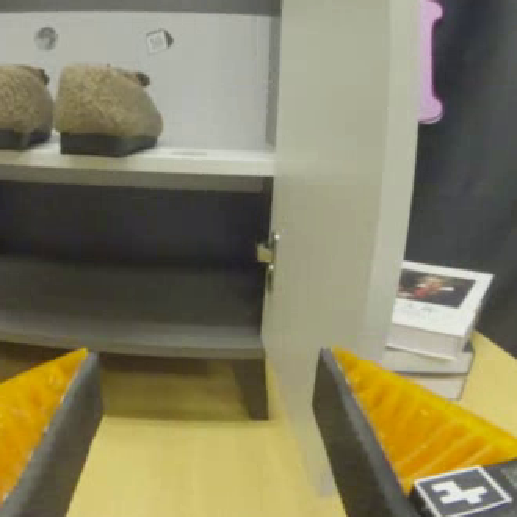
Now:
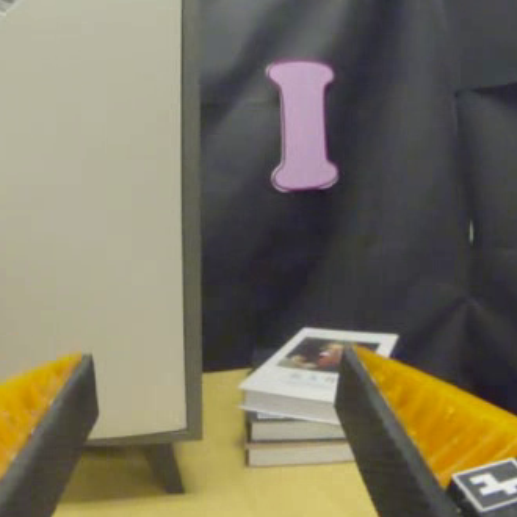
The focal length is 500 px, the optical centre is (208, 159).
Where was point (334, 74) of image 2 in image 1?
[443, 12]
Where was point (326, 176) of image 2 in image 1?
[432, 112]
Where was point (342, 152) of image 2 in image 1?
[448, 90]
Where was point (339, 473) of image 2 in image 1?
hidden
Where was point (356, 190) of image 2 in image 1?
[460, 129]
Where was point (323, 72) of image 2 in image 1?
[433, 10]
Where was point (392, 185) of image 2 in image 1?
[495, 128]
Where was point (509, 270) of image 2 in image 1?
out of view
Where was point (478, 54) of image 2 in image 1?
out of view
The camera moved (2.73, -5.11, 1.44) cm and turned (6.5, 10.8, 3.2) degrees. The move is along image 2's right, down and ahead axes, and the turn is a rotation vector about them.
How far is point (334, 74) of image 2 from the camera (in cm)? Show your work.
Match in image 1: (443, 12)
Lens distortion: too large to triangulate
Depth by eye ≈ 100.1 cm
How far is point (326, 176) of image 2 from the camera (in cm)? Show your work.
Match in image 1: (432, 112)
Lens distortion: too large to triangulate
Depth by eye ≈ 100.1 cm
